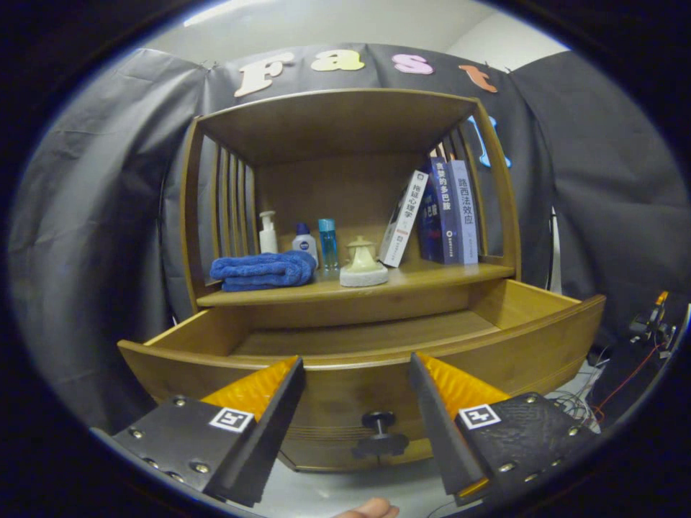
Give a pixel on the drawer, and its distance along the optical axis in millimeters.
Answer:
[353,374], 148 millimeters

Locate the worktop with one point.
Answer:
[425,275]

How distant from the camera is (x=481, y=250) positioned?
1.420 feet

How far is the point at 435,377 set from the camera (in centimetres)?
10.8

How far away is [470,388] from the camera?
87 mm

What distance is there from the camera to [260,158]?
0.59 meters

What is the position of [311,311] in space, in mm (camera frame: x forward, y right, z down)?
(459, -69, 119)

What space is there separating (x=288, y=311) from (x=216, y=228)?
0.24 meters

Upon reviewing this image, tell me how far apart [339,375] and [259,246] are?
551mm

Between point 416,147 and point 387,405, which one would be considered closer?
point 387,405

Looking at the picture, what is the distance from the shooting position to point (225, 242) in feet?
1.55

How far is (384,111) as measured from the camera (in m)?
0.40

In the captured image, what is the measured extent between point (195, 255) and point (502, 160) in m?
0.56

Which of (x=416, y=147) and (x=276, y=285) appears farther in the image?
(x=416, y=147)

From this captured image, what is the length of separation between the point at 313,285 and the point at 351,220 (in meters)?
0.35

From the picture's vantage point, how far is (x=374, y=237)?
0.67 meters

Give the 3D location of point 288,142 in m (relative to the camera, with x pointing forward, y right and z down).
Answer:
(0.516, -0.146, -0.337)

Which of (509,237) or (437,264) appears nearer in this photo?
(509,237)

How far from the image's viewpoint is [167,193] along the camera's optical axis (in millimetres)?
634
